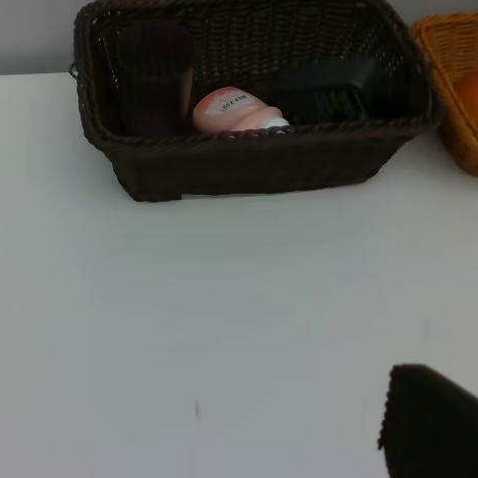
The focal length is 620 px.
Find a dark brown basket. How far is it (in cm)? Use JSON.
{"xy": [251, 34], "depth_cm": 61.8}
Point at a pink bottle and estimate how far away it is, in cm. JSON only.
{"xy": [230, 108], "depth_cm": 55.9}
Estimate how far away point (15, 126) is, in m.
0.625
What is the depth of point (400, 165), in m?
0.606
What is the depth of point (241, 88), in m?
0.650
